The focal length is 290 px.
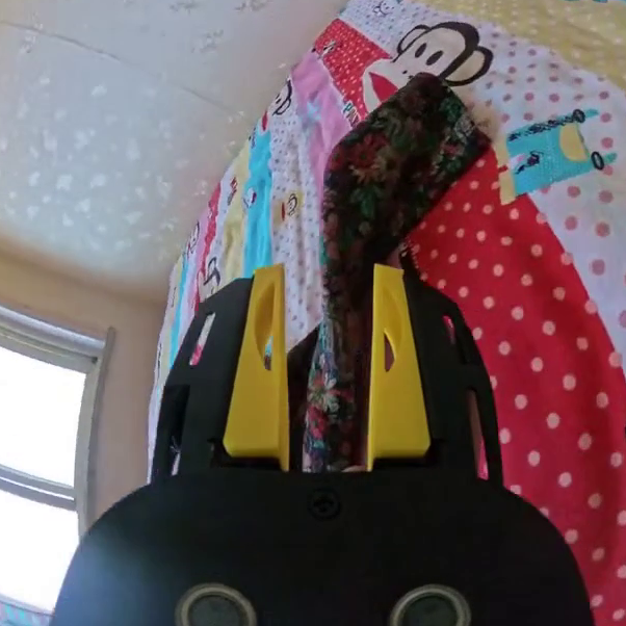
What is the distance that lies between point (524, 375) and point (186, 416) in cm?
17.7

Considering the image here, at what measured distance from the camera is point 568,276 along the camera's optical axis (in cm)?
13.4

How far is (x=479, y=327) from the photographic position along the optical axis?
178mm

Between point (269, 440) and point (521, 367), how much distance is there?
160mm

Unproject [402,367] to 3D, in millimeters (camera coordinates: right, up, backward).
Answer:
(25, -15, -78)

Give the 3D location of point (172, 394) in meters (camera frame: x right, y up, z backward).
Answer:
(-0.038, -0.023, -0.073)

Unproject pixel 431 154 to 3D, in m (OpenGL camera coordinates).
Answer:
(0.101, 0.132, -0.211)

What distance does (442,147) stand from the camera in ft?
0.678

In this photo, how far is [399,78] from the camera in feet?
0.980

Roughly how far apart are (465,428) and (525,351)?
4.92 inches

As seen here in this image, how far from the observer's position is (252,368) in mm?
79

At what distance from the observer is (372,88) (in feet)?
1.118

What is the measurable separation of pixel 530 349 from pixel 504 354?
1.7 cm

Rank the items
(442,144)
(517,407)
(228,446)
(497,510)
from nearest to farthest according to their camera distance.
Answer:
(497,510), (228,446), (517,407), (442,144)

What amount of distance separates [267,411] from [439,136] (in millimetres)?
251

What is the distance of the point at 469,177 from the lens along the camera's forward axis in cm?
20.2

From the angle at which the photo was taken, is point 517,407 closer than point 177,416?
No

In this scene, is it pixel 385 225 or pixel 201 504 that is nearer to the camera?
pixel 201 504

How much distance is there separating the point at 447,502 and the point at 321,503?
0.079ft

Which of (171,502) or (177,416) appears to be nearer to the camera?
(171,502)

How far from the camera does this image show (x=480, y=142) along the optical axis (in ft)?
0.622

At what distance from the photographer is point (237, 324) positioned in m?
0.090

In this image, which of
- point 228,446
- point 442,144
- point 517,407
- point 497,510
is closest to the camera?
point 497,510
